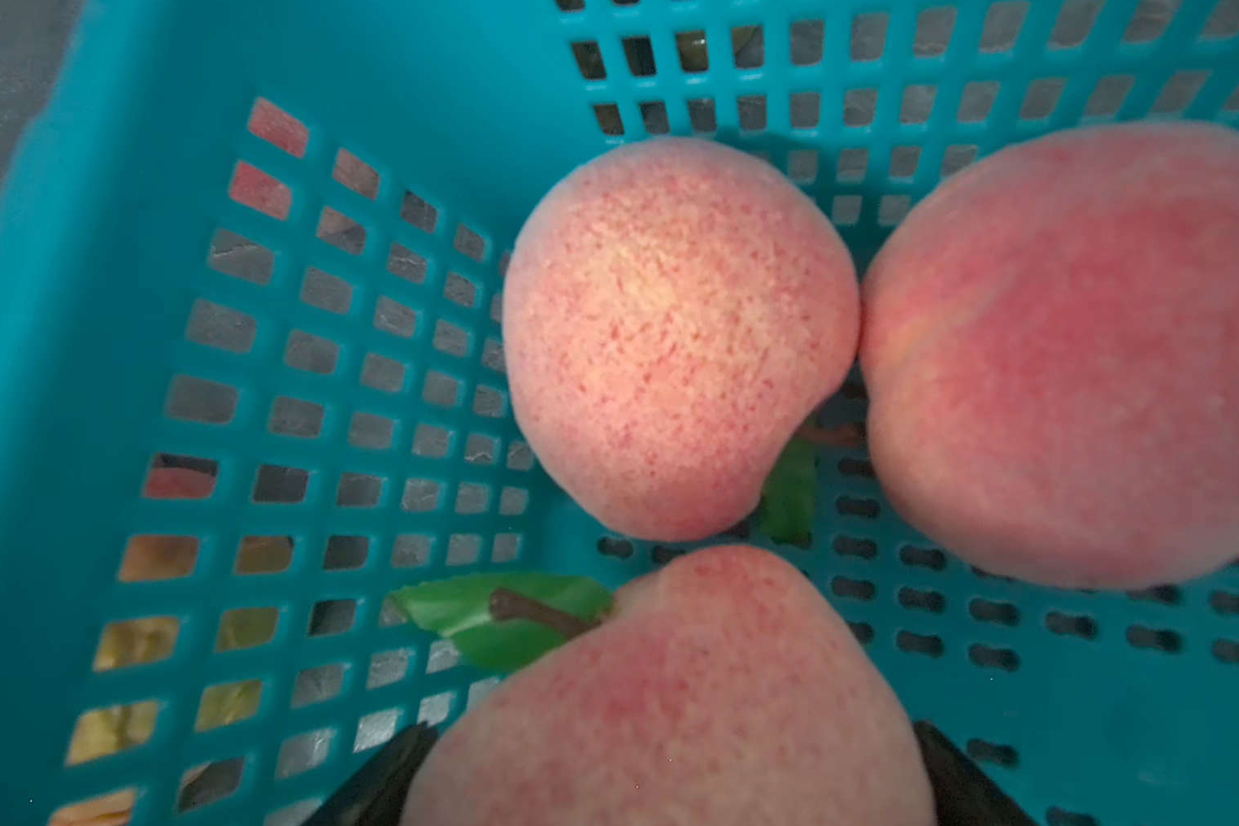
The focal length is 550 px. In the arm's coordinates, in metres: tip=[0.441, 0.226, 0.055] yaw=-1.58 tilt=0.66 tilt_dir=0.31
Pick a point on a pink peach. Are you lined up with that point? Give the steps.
Pink peach: pixel (666, 727)
Going straight down, the gripper lands at: (671, 693)
Error right in the image ≈ 0.007 m
Error up in the image ≈ 0.008 m (as if seen from straight overhead; perspective puts the point's pixel below the landing spot)
Image right, in the arm's axes = (cos(yaw), sin(yaw)) = (cos(-1.58), sin(-1.58)) = (-0.009, -1.000)
Image up, in the arm's axes = (-sin(yaw), cos(yaw)) = (1.000, -0.009)
Move = error right * image right + error up * image up = 0.007 * (-0.009, -1.000) + 0.008 * (1.000, -0.009) = (0.008, -0.007) m
Goal = tip + move = (0.441, 0.226) + (0.008, -0.007) = (0.449, 0.219) m
Distance to move = sqrt(0.008^2 + (-0.007)^2) = 0.011 m
Lined up (within 0.02 m)? 0.011 < 0.02, so yes
